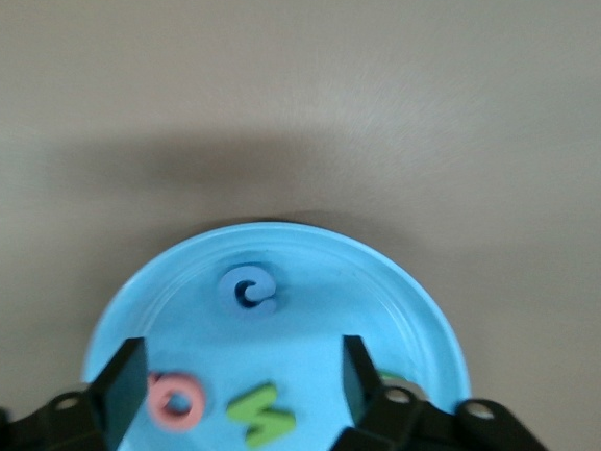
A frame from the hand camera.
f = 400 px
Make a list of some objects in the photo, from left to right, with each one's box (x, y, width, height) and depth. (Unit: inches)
- blue plate: [83, 222, 387, 229]; 8.6 in
- blue foam letter: [218, 266, 58, 53]; 8.6 in
- green foam letter: [227, 383, 69, 65]; 8.9 in

